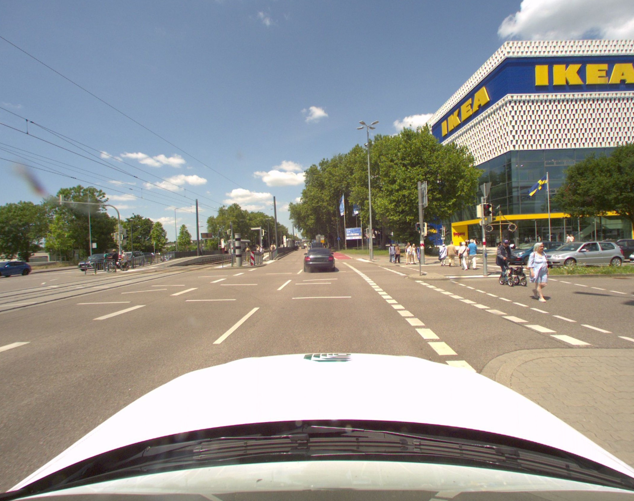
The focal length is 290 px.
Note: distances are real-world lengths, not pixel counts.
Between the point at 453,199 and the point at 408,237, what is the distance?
7.35m

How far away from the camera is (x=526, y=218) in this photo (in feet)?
146

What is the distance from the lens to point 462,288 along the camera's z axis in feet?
31.0

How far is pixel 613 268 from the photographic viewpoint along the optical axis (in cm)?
1241

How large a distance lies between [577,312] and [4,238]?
83793mm

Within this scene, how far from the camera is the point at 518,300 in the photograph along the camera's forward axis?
729cm

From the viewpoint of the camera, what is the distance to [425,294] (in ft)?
27.9

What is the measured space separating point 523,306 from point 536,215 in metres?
48.7

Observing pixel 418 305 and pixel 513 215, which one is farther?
pixel 513 215

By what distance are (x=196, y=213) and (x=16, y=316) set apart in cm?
3845

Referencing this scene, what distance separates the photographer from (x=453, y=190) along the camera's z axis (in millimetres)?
36243

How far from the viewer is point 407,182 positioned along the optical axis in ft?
111

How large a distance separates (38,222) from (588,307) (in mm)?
81496

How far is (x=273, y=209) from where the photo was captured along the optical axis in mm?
43862

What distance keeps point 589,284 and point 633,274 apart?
430 cm

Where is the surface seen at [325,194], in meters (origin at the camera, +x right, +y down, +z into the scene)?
(1.87, -11.24, 58.50)

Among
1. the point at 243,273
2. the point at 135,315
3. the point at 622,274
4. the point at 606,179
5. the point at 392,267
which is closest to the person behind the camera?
the point at 135,315

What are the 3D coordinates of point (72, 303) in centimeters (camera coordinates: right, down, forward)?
(-706, 150, 857)

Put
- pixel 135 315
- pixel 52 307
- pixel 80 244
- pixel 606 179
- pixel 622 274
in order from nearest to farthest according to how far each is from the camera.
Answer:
pixel 135 315 → pixel 52 307 → pixel 622 274 → pixel 606 179 → pixel 80 244

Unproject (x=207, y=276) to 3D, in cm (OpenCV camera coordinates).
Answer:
(-583, 136, 1558)

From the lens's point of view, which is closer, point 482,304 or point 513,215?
point 482,304

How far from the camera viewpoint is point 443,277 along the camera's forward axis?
11.8 metres

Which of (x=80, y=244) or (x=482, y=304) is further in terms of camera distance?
(x=80, y=244)
